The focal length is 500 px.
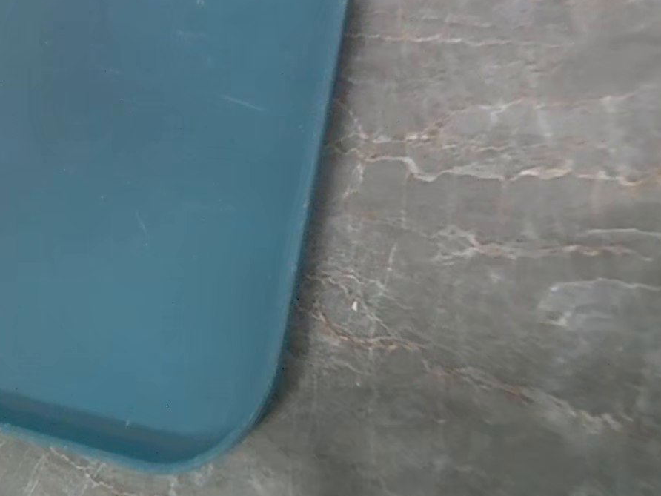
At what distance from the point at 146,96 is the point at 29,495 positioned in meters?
0.144

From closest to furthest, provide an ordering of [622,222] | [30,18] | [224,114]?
[622,222] → [224,114] → [30,18]

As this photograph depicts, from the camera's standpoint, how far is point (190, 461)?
0.460ft

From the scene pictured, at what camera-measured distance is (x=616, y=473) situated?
11.8cm

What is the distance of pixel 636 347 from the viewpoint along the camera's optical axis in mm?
125

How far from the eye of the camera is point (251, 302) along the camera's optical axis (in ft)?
0.523

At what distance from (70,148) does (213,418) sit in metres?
0.123

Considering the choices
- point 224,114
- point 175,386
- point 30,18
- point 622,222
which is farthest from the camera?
point 30,18

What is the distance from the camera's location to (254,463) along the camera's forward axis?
144 millimetres

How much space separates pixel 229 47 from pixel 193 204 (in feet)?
0.197

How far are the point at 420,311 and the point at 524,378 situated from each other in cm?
3.1

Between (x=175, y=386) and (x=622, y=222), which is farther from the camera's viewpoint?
(x=175, y=386)

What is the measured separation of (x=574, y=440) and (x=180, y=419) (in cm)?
11.3

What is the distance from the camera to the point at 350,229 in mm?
157

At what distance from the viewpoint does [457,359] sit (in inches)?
5.37

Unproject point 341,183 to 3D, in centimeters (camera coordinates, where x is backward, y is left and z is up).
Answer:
(-16.3, -0.3, 1.9)

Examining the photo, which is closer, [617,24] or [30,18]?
[617,24]

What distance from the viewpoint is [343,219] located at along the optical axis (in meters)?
0.159

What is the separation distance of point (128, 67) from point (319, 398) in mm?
150

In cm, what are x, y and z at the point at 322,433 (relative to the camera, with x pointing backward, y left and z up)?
(-14.1, 0.3, -5.0)

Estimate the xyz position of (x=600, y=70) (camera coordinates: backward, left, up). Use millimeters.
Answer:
(-151, -78, 48)

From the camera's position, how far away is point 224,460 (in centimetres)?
14.7

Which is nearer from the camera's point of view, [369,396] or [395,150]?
[369,396]
